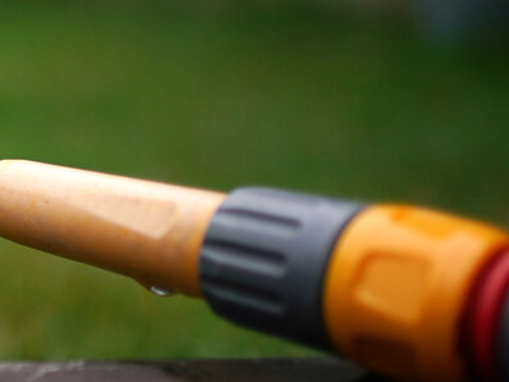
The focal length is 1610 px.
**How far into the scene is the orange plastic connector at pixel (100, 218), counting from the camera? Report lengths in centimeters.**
41.6 centimeters

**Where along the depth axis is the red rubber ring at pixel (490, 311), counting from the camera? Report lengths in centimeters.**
36.5 centimeters

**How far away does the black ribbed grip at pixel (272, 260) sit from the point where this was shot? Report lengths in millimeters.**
387 millimeters

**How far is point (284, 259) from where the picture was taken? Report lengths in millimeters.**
384 millimeters

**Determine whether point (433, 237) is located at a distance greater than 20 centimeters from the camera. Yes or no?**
yes

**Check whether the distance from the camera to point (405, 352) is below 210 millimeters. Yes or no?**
no

